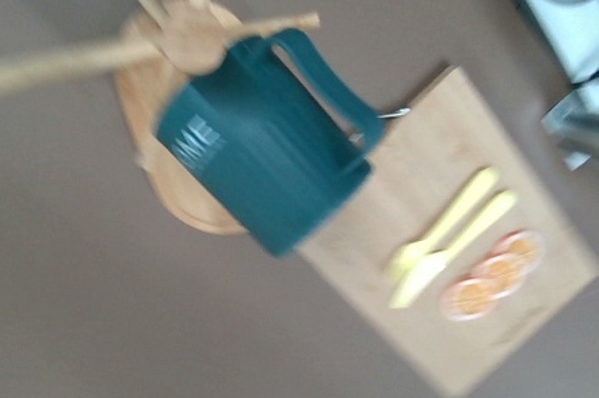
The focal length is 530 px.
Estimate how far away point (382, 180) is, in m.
0.532
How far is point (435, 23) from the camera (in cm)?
50.7
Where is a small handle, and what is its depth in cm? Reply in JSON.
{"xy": [292, 41], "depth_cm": 24.7}
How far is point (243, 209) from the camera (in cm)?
27.4
